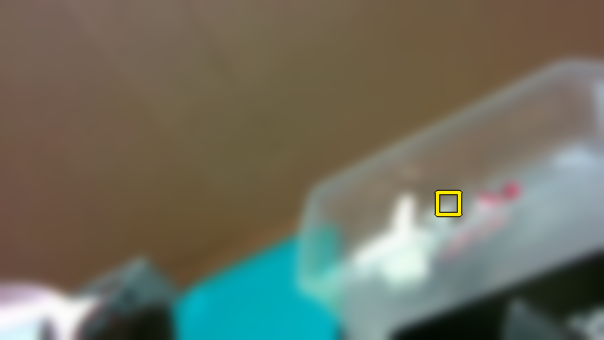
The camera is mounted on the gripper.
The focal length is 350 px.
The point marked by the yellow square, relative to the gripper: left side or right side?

Right.

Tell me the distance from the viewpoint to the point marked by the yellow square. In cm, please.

42.2cm.

